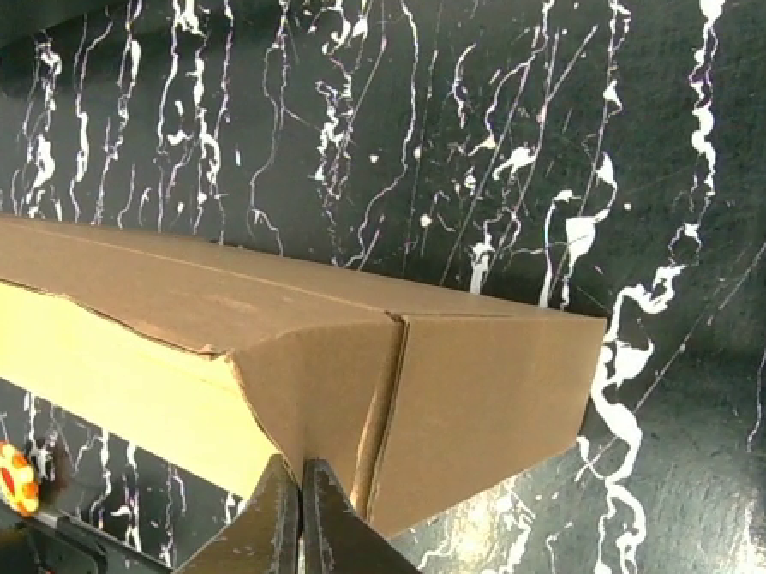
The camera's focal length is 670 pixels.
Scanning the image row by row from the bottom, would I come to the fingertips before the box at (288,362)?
yes

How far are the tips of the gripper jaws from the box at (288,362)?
27 mm

